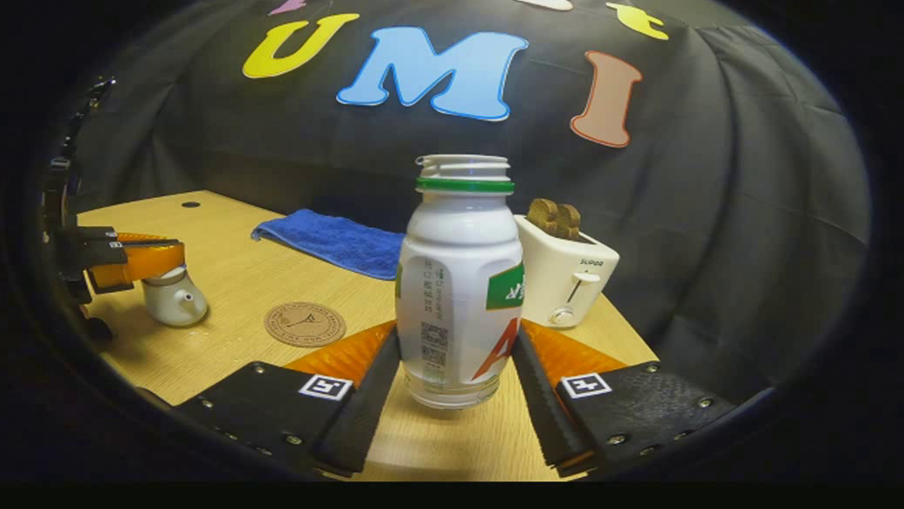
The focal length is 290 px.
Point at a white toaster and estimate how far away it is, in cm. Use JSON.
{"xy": [570, 267], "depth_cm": 31.5}
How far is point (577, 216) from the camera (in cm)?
36.9
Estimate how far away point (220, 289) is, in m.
0.259
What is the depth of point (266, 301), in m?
0.275
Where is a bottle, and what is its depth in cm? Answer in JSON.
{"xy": [462, 275], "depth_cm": 10.2}
